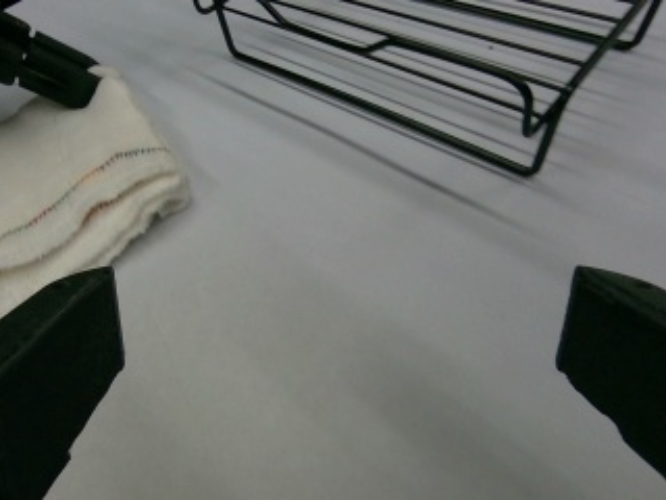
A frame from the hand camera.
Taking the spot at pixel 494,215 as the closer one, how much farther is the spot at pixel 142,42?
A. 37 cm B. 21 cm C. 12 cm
C. 12 cm
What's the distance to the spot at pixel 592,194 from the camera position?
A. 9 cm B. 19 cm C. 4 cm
B. 19 cm
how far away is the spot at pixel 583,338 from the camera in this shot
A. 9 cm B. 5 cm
A. 9 cm
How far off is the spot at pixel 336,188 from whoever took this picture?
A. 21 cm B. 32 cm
A. 21 cm
